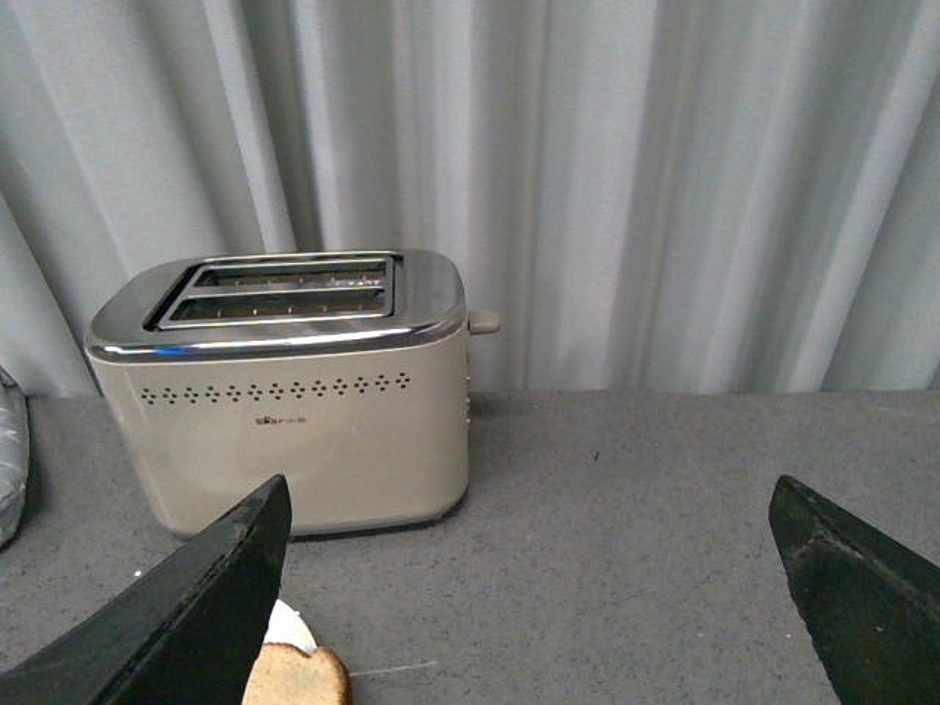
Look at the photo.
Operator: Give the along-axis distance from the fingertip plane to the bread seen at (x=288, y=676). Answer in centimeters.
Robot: Something like 11.9 centimeters.
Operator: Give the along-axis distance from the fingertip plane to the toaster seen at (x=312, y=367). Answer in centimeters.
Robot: Something like 23.5 centimeters.
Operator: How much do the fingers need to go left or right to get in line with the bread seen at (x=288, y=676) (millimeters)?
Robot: 112 millimeters to the left or so.
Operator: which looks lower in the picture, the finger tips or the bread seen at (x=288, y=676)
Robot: The bread seen at (x=288, y=676) is lower in the picture.
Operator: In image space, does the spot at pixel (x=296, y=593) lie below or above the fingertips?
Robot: In the photo, the spot at pixel (x=296, y=593) is below the fingertips.
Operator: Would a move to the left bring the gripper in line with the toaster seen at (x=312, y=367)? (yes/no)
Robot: yes
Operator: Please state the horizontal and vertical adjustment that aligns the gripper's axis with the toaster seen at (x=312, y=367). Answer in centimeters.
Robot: Move 10.7 centimeters to the left and 11.6 centimeters down.
